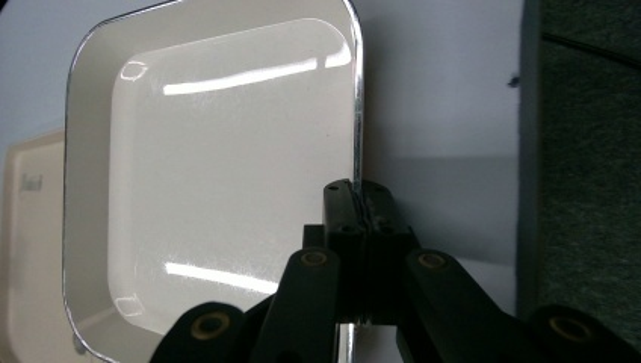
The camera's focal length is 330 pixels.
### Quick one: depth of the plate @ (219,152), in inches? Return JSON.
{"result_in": 7.2}

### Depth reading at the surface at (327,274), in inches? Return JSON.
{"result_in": 2.5}

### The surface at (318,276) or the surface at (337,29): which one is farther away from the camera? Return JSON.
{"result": "surface at (337,29)"}

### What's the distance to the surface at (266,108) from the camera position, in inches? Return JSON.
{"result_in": 6.7}

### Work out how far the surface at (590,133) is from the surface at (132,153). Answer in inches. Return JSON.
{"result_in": 29.5}

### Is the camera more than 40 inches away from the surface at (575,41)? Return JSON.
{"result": false}

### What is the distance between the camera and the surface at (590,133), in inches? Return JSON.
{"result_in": 24.1}

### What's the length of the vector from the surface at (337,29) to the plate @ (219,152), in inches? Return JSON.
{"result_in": 3.5}

